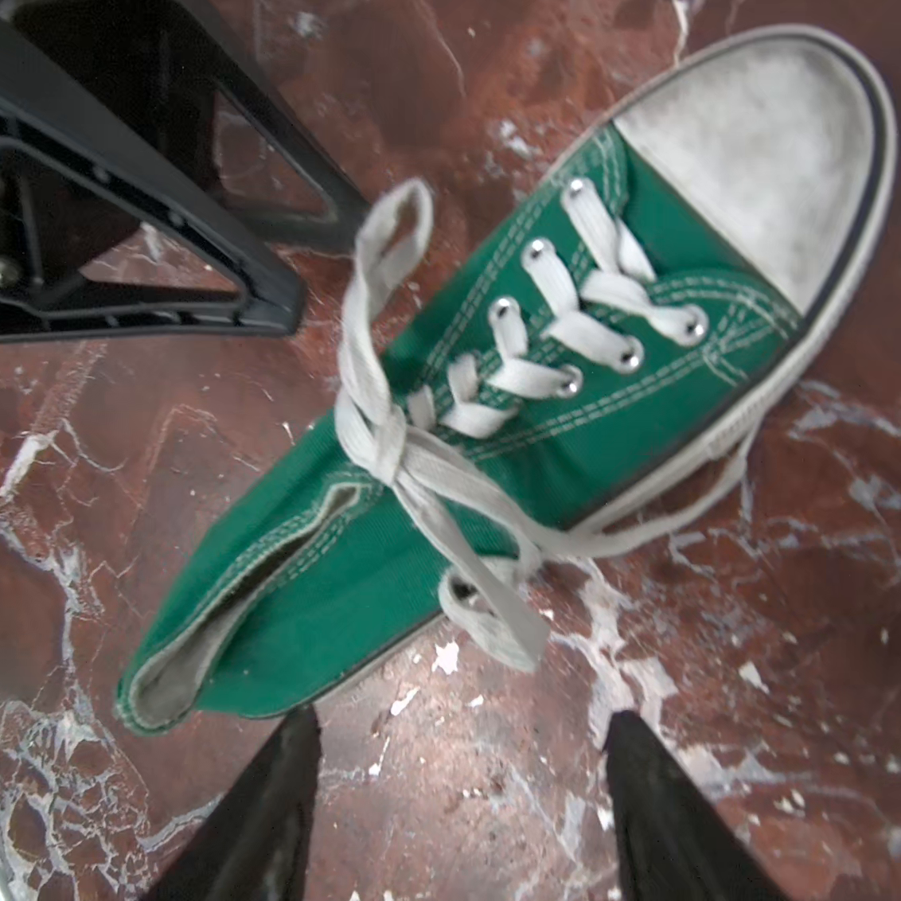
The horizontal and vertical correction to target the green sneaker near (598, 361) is 1.6 inches right and 1.5 inches up.
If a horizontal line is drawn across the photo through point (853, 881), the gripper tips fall above it.
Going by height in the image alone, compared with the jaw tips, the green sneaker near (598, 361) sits higher.
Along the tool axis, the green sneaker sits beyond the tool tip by 2.9 inches.
